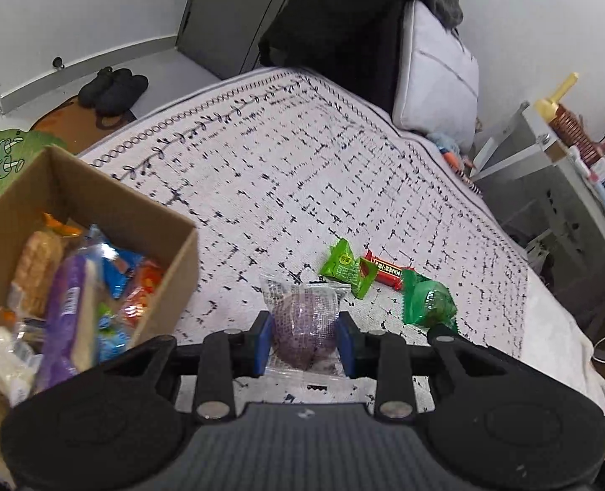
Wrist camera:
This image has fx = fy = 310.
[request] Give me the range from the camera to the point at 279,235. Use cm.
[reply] About 33.4 centimeters from the camera.
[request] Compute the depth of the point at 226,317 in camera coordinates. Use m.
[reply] Close to 0.267 meters.
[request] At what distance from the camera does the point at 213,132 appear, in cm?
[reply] The point at 213,132 sits about 36.3 centimeters away.
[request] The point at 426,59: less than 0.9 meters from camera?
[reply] yes
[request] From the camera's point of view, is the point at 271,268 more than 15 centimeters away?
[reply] yes
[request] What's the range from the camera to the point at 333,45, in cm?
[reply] Maybe 48.1 centimeters.
